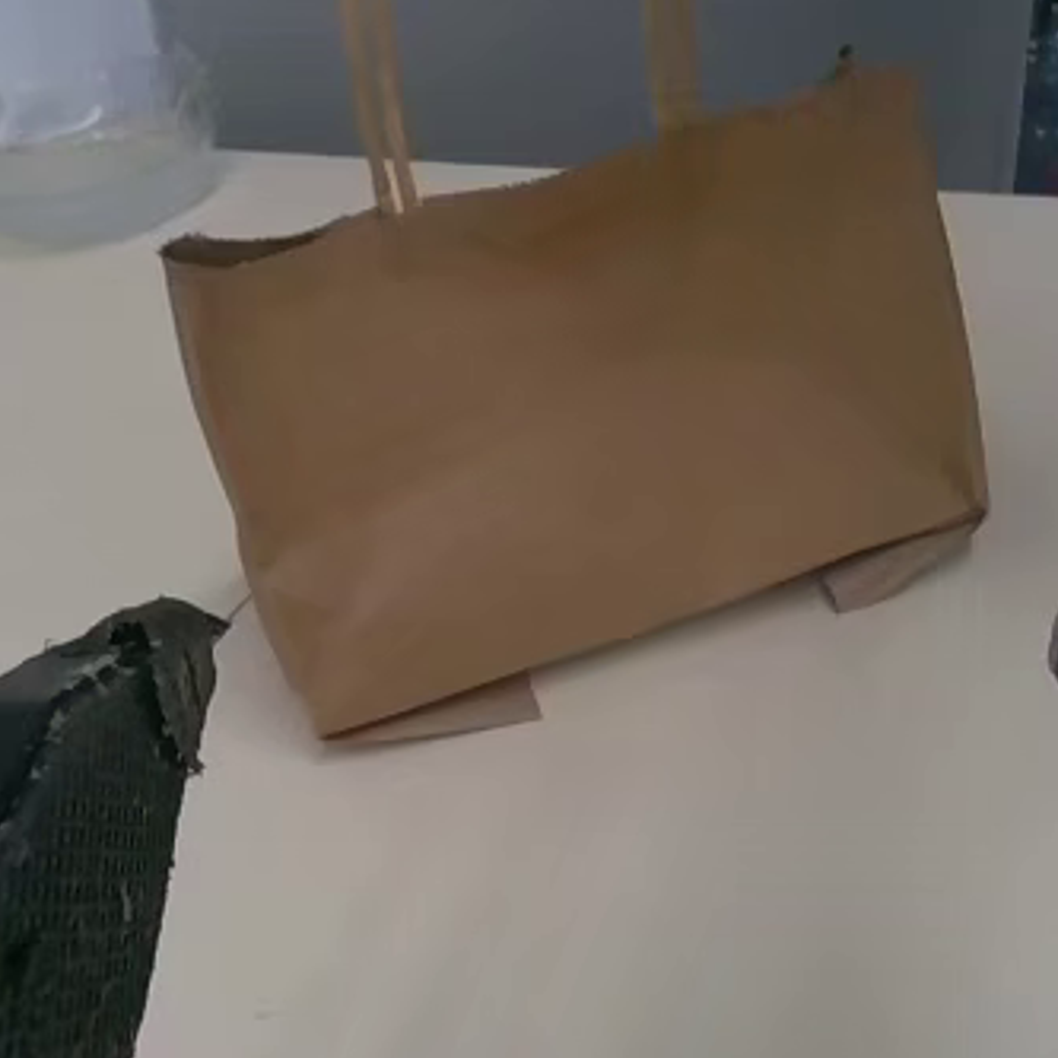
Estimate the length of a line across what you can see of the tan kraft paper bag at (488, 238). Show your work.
Actual size ≈ 19.2 cm
Edge pixels: (180, 330), (917, 111)
Size in the image = √((917 − 180)² + (330 − 111)²) = 769 px
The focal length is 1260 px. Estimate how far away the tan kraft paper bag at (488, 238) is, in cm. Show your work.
Distance = focal length × actual size / size in the image = 1260 × 19.2 / 769 = 31.5 cm
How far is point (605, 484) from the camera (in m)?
0.327
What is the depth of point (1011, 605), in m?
0.343
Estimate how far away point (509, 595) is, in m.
0.326
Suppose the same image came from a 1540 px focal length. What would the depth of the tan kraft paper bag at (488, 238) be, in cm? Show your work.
Distance = focal length × actual size / size in the image = 1540 × 19.2 / 769 = 38.4 cm
